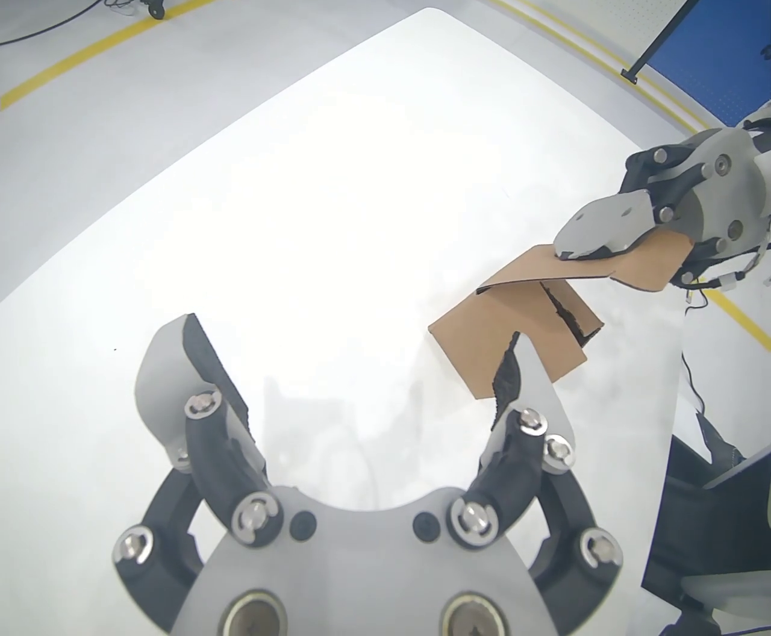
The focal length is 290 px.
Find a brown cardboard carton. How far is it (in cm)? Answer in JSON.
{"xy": [528, 297], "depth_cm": 21.4}
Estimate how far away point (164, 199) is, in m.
0.248
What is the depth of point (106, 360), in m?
0.198
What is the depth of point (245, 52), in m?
1.295
